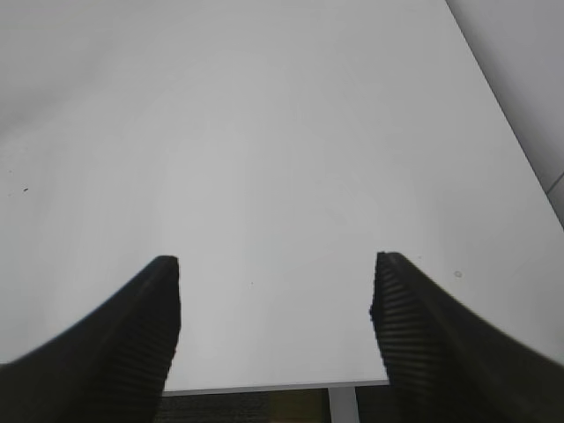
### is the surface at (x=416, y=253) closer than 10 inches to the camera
Nope

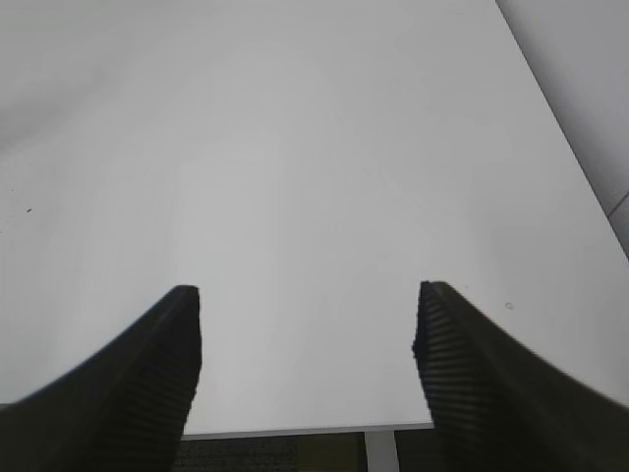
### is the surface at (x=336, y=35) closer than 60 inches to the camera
Yep

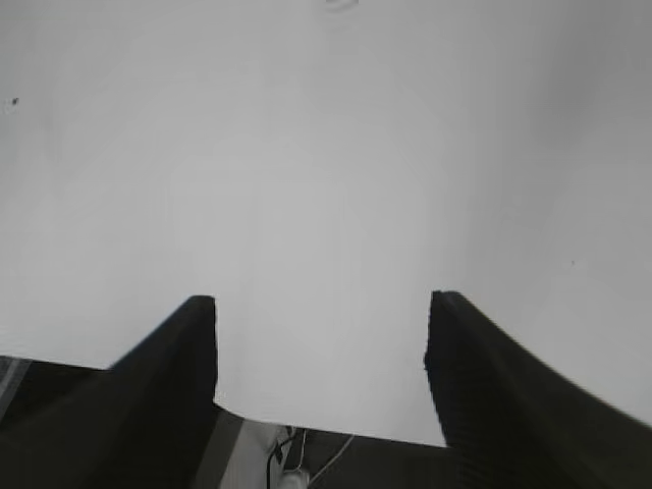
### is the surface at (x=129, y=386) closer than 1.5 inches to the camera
Nope

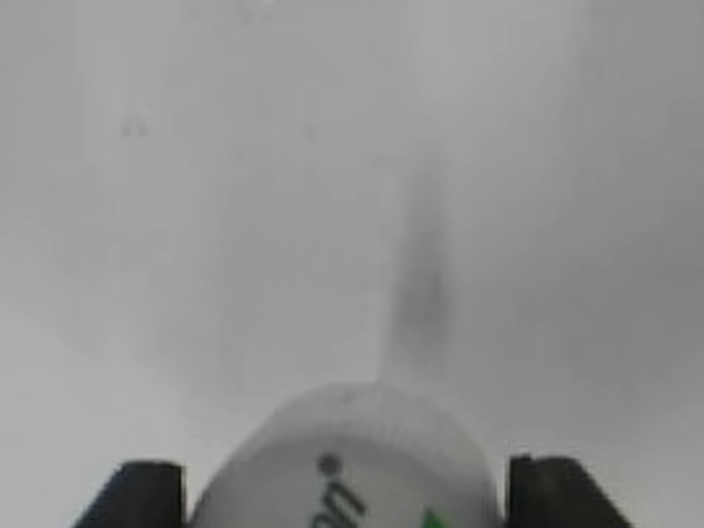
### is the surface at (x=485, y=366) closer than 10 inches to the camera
Yep

